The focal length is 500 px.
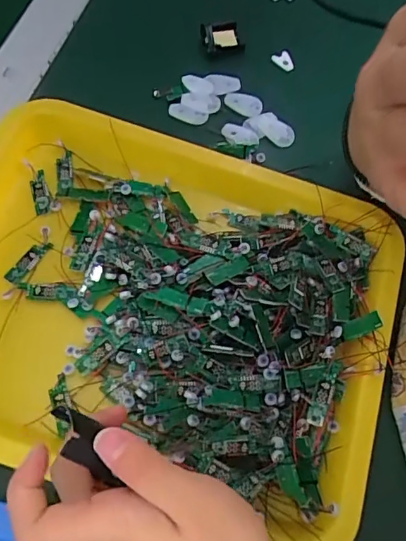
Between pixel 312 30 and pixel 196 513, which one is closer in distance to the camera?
pixel 196 513

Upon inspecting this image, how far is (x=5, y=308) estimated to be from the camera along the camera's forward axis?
0.36 m

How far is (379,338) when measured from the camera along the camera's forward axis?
342 mm

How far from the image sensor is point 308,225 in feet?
1.27

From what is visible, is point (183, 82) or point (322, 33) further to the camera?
point (322, 33)

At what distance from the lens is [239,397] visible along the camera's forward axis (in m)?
0.33

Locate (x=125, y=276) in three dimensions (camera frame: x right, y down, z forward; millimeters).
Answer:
(-57, 4, 368)

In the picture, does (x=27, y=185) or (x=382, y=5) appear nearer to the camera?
(x=27, y=185)

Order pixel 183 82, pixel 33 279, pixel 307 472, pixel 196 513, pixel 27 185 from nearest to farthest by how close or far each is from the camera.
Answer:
1. pixel 196 513
2. pixel 307 472
3. pixel 33 279
4. pixel 27 185
5. pixel 183 82

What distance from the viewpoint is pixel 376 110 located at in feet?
0.54

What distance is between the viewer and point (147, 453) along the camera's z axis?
8.54 inches

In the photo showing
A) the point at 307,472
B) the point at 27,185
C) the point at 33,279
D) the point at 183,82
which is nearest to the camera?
the point at 307,472

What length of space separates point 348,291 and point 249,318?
82 millimetres

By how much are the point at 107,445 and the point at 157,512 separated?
35 millimetres

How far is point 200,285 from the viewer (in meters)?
0.36

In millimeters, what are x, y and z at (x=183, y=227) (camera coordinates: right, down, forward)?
(-16, -34, 389)

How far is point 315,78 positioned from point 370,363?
38.3 cm

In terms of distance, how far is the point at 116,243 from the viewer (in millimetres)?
381

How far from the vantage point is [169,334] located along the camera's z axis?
13.71 inches

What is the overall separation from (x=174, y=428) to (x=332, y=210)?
20.5cm

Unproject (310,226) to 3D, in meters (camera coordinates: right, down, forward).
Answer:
(0.085, -0.035, 0.388)

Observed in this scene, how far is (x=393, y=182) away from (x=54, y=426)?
269mm

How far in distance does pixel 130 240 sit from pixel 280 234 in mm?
117
